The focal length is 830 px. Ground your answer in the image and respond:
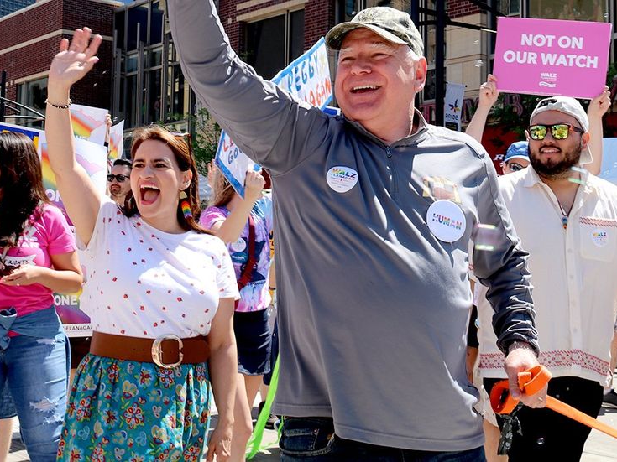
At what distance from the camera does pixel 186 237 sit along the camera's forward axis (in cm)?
335

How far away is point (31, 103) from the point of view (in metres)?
33.3

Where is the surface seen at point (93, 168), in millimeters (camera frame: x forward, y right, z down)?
(5305, -1373, -402)

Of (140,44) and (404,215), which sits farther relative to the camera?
(140,44)

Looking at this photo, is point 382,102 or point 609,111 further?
point 609,111

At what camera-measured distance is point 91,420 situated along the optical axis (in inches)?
117

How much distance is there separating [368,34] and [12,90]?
3477 centimetres

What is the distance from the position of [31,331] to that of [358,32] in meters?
2.42

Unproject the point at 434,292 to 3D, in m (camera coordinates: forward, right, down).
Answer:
(2.19, 0.33, 0.16)

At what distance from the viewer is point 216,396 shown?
3320mm

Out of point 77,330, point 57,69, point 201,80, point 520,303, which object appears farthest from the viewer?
point 77,330

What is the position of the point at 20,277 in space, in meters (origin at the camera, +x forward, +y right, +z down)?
(3.83, -1.33, 0.22)

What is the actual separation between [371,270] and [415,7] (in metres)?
7.27

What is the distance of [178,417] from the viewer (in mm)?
3055

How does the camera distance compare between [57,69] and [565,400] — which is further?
[565,400]

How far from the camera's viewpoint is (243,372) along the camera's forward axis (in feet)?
17.9

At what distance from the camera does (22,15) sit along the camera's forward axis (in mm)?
34067

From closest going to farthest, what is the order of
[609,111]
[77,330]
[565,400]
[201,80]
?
1. [201,80]
2. [565,400]
3. [77,330]
4. [609,111]

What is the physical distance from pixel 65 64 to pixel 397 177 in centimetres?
143

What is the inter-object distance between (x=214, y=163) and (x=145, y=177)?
247 centimetres

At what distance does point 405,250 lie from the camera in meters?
2.17

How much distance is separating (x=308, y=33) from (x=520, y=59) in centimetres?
1693

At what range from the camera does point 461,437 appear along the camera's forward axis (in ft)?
7.21
